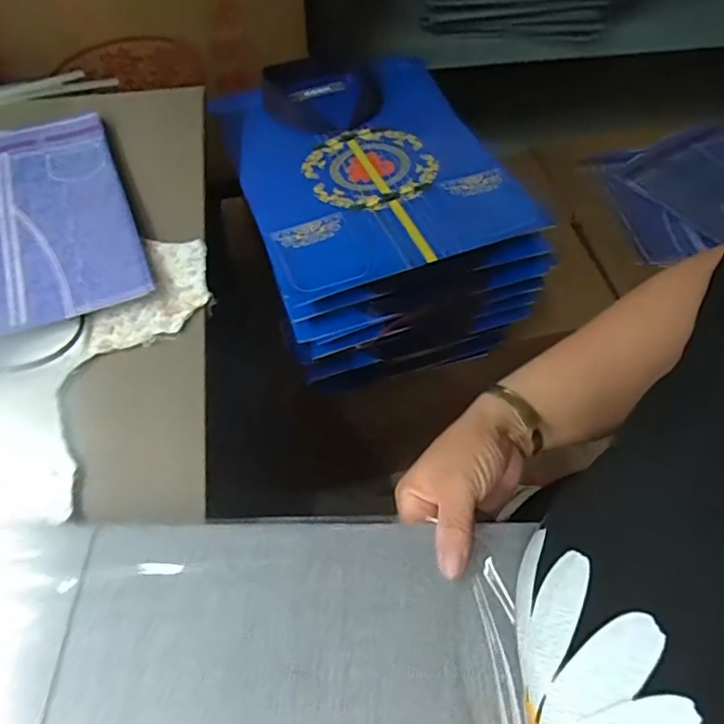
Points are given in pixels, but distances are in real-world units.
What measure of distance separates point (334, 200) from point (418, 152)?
130 mm

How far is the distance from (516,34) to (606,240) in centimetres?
72.1

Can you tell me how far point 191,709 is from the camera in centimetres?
28.8

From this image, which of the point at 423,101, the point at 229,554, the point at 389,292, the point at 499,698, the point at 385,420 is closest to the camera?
the point at 499,698

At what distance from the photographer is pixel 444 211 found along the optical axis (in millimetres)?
572

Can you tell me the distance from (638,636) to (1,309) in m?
0.480

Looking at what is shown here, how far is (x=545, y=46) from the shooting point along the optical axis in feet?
4.475

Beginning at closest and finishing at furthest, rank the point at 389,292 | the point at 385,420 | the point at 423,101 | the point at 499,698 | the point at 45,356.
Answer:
the point at 499,698, the point at 45,356, the point at 389,292, the point at 423,101, the point at 385,420

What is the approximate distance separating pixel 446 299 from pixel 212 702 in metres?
0.414

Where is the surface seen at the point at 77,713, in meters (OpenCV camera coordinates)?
(-0.148, 0.182, 0.287)

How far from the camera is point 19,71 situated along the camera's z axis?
0.753 meters

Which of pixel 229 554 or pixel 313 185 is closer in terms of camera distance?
pixel 229 554

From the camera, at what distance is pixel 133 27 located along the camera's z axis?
0.768m

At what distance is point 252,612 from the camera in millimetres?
315

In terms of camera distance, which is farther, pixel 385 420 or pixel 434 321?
pixel 385 420

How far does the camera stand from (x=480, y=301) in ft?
1.964

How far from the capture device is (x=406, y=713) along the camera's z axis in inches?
11.38

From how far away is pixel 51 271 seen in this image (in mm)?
466

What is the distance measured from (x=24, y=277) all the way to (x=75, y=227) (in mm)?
68

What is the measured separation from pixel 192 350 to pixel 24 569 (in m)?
0.187

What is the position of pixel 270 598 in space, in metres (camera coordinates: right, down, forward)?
(-0.053, 0.138, 0.320)

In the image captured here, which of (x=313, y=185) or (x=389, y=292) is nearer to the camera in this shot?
(x=389, y=292)

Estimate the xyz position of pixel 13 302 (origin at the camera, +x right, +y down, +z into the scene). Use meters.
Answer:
(-0.283, -0.049, 0.444)
